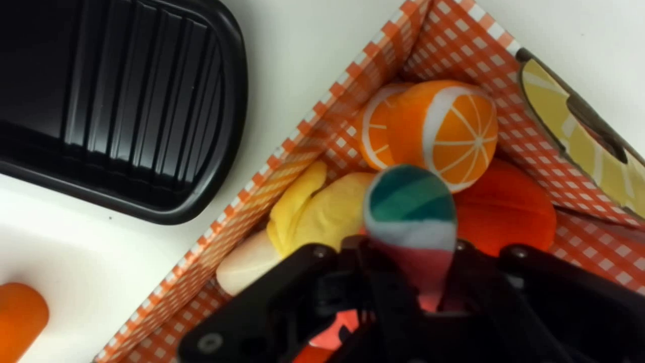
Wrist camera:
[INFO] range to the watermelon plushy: 4.7in
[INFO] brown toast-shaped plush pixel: Brown toast-shaped plush not visible
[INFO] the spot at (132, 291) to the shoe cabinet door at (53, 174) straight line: Not in frame
